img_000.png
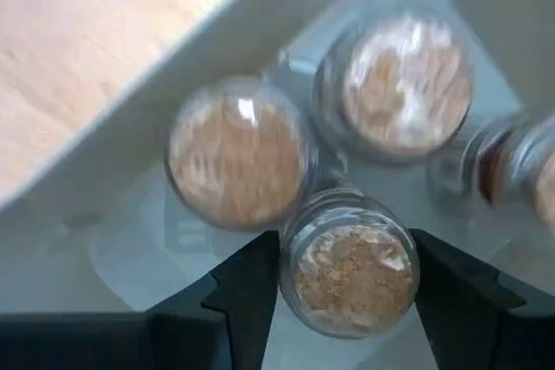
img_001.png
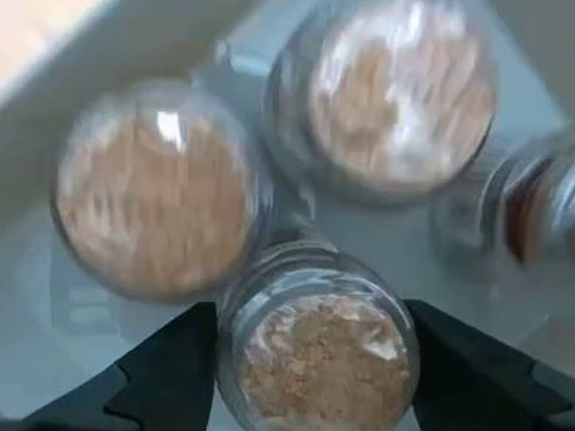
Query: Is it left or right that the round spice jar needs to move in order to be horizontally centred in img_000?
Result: left
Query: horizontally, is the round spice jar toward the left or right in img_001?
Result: right
